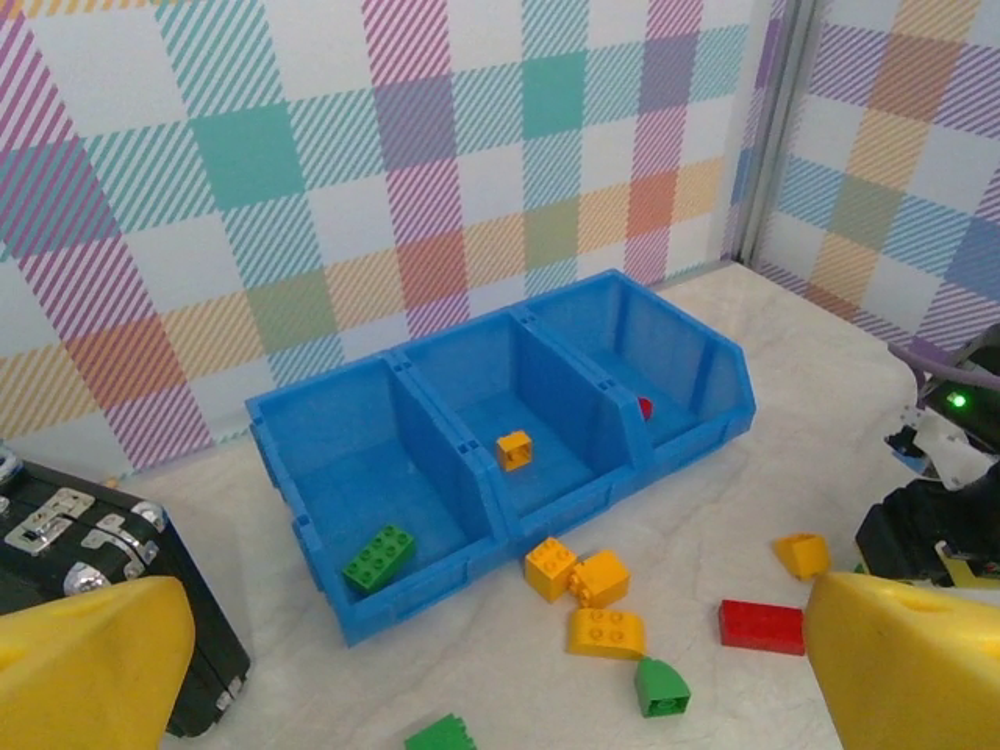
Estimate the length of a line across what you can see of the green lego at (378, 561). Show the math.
Real size ≈ 6.6 cm
Edge pixels: (354, 586), (407, 533)
Apparent size = √((407 - 354)² + (586 - 533)²) = 75 px
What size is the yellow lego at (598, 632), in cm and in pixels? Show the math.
Real size ≈ 6.0 cm
Edge pixels: (569, 630), (643, 637)
Apparent size = √((643 - 569)² + (637 - 630)²) = 74 px
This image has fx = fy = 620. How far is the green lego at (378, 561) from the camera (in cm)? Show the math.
Distance = focal length · real size / apparent size = 620 · 6.6 / 75 = 54.6 cm
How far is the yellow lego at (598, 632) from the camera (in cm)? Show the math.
Distance = focal length · real size / apparent size = 620 · 6.0 / 74 = 50.3 cm
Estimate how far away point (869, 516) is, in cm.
48.5
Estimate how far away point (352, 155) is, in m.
0.634
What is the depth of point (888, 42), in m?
0.757
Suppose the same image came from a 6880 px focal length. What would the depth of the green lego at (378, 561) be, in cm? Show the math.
Distance = focal length · real size / apparent size = 6880 · 6.6 / 75 = 605.4 cm
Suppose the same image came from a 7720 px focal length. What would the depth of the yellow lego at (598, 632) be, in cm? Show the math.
Distance = focal length · real size / apparent size = 7720 · 6.0 / 74 = 625.9 cm
